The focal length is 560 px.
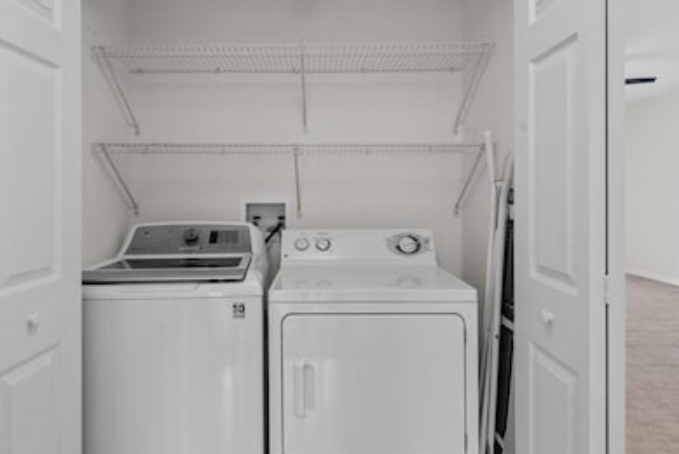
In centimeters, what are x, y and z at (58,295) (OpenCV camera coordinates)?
(-80, 19, 154)

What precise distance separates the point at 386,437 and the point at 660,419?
1820 millimetres

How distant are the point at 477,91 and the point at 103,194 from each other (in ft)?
5.66

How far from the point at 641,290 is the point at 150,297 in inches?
220

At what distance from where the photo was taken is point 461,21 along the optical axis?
275 cm

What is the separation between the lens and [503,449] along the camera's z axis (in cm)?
202

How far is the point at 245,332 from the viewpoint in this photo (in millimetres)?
1824

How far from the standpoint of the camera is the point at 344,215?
278cm

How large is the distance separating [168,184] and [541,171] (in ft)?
5.98

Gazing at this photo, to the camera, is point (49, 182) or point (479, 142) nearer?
point (49, 182)

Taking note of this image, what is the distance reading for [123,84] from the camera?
254 cm

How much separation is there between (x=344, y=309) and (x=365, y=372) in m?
0.21

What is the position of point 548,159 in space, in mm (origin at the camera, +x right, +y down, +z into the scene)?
(550, -179, 1510)

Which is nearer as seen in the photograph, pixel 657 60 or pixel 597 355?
pixel 597 355

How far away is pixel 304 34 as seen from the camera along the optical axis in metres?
2.72

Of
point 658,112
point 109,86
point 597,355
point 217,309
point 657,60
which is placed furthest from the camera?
point 658,112

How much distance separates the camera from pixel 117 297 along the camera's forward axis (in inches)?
70.1

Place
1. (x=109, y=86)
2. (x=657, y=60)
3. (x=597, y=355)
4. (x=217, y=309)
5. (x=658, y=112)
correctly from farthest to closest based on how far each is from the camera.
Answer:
(x=658, y=112)
(x=657, y=60)
(x=109, y=86)
(x=217, y=309)
(x=597, y=355)

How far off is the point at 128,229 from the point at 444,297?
160cm

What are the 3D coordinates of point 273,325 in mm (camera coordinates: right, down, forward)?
(-223, 325, 1847)

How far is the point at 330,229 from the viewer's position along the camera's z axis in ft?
8.70

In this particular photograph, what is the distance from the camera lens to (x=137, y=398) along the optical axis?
5.93 feet

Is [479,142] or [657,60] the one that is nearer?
[479,142]
